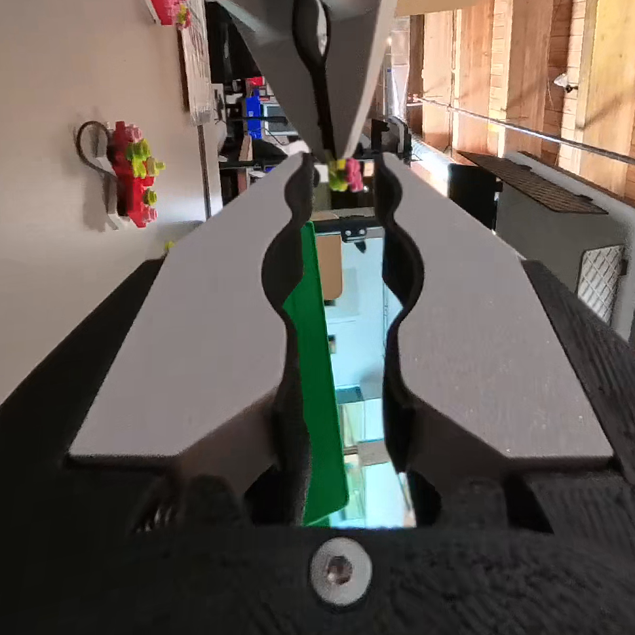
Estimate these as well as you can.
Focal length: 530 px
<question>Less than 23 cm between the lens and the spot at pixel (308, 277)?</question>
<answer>No.</answer>
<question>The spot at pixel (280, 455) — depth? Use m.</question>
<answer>Estimated at 0.084 m.</answer>
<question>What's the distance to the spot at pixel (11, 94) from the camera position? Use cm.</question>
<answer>I'd say 12.9 cm.</answer>
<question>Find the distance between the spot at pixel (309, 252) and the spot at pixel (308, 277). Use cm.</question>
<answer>Somewhere around 2.4 cm.</answer>
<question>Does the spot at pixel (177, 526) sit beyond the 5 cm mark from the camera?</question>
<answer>Yes.</answer>
